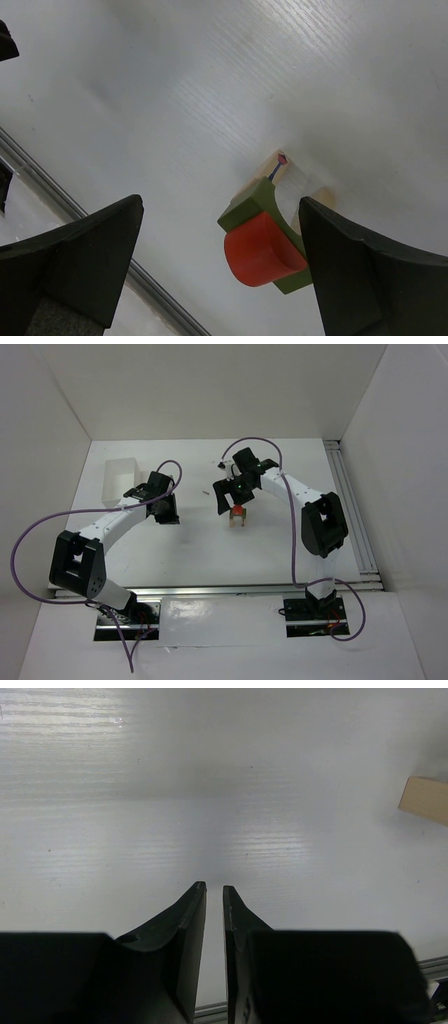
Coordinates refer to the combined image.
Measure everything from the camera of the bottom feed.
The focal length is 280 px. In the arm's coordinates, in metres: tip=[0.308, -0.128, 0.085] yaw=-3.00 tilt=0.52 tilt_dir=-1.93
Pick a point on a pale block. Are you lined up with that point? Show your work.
Pale block: at (427, 800)
Going straight down, the gripper lands at: (191, 841)
Error right in the image: about 0.191 m
Error up in the image: about 0.029 m
Image right, in the arm's axes = (cos(yaw), sin(yaw)) = (cos(-3.00), sin(-3.00)) = (-0.990, -0.141)
Image up, in the arm's axes = (-sin(yaw), cos(yaw)) = (0.141, -0.990)
Move = error right * image right + error up * image up = 0.191 * (-0.990, -0.141) + 0.029 * (0.141, -0.990) = (-0.185, -0.056) m
New position = tip + move = (0.308, -0.128) + (-0.185, -0.056) = (0.123, -0.184) m
Length of the move = sqrt((-0.185)^2 + (-0.056)^2) = 0.193 m
Lined up (within 0.02 m)? 0.193 >= 0.02, so no
